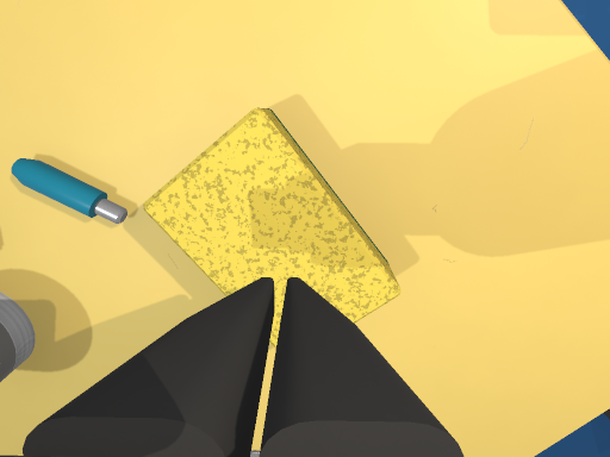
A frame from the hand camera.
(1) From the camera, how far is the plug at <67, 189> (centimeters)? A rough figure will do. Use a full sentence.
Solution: The distance from the camera to the plug at <67, 189> is 17 cm.
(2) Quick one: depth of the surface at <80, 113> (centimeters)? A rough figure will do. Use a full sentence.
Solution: Relative to the camera, the surface at <80, 113> sits at a depth of 17 cm.
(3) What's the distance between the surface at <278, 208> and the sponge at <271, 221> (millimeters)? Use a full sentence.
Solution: The segment joining the surface at <278, 208> and the sponge at <271, 221> has a length of 7 mm.
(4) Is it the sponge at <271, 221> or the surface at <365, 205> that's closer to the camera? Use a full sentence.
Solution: Of the sponge at <271, 221> and the surface at <365, 205>, the one in front from the camera's view is the sponge at <271, 221>.
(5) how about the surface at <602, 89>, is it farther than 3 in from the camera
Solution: Yes.
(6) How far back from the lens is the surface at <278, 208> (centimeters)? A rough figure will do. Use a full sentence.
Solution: The camera is separated from the surface at <278, 208> by 15 cm.
